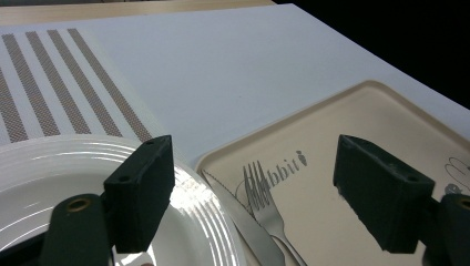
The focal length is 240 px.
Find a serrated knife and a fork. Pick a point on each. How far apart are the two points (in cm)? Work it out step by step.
Serrated knife: pixel (268, 253), depth ~ 18.7 cm
Fork: pixel (266, 213), depth ~ 21.0 cm
Offset in the image plane ~ 2.3 cm
Depth offset = 21.0 - 18.7 = 2.3 cm
Straight-line distance = sqrt(offset in the image plane**2 + depth offset**2) = sqrt(2.3**2 + 2.3**2) = 3.3 cm
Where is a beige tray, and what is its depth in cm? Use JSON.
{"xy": [367, 113], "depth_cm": 35.4}
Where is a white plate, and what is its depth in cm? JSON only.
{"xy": [55, 167], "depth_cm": 16.7}
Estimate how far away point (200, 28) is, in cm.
41.5
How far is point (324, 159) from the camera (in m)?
0.271
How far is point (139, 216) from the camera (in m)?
0.068
